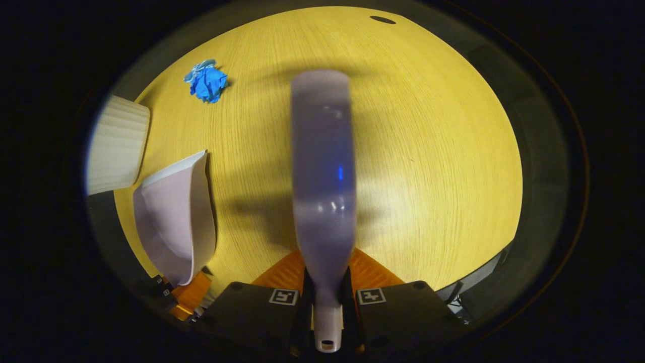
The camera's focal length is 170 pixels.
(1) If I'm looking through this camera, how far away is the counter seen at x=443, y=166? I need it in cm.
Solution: 13 centimetres
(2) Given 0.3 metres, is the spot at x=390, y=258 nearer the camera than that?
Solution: Yes
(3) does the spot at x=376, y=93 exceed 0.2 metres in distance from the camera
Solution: No
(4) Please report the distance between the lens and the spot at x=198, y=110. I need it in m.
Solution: 0.15 metres
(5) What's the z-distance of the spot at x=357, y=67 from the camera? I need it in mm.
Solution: 130 millimetres
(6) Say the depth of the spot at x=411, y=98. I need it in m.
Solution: 0.13 metres
